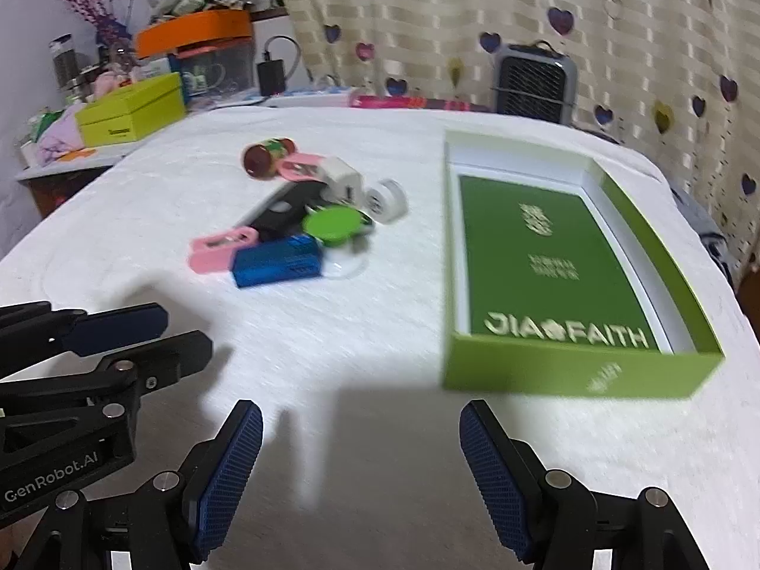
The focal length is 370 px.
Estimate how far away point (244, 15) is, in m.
0.643
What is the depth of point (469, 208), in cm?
25.2
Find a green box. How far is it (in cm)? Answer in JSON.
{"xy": [137, 109], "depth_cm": 52.8}
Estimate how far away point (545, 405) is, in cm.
14.2
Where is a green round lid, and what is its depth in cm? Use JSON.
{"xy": [331, 224], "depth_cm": 20.0}
